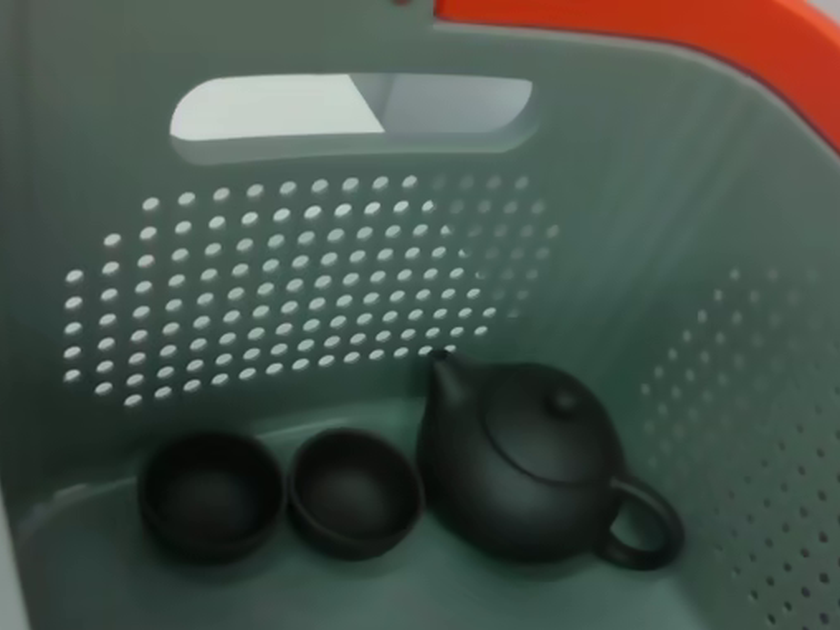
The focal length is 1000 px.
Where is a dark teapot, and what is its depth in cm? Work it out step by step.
Pixel: (538, 468)
Edges: (541, 559), (567, 374)
Size in the image = sqrt((567 - 541)^2 + (559 - 374)^2) = 187 px
Actual size: about 7.0 cm
Distance = focal length * actual size / size in the image = 1000 * 7.0 / 187 = 37.4 cm
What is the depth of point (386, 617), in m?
0.348
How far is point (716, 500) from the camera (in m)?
0.367
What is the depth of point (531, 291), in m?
0.373
